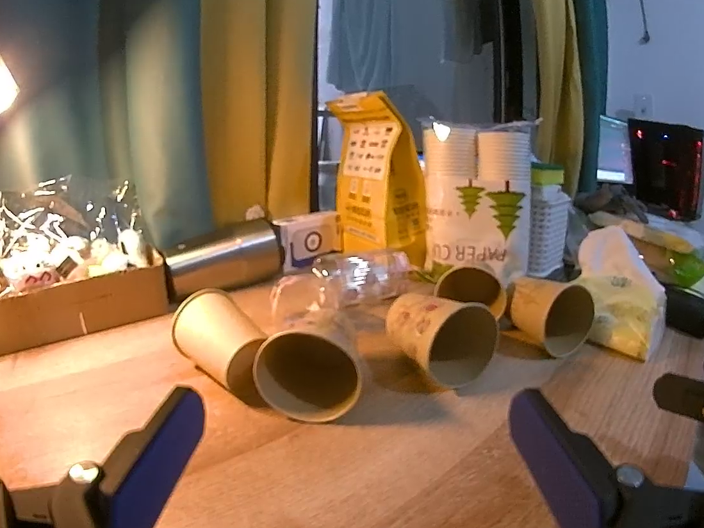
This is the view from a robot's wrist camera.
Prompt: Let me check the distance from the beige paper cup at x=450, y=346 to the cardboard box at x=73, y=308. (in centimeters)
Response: 39.8 cm

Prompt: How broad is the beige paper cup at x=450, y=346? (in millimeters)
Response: 90 mm

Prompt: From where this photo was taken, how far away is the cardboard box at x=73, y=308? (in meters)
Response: 0.360 m

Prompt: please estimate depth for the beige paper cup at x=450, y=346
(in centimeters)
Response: 33.1 cm

